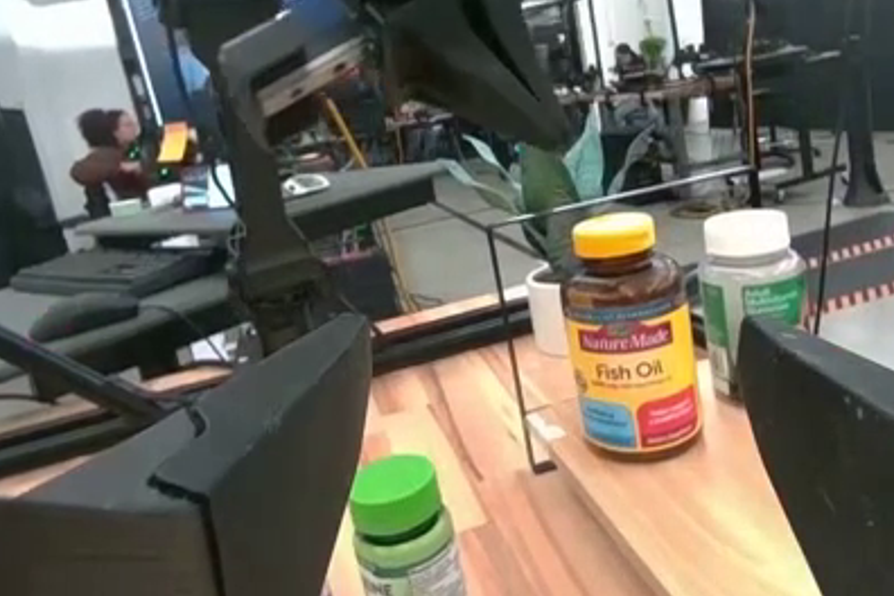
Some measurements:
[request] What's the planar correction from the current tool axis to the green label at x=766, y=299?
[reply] Right by 15 cm / down by 14 cm.
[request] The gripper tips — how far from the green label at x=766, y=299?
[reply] 36 cm.
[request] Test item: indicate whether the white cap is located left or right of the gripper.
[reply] Right.
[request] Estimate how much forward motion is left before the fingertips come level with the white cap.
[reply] 32 cm.
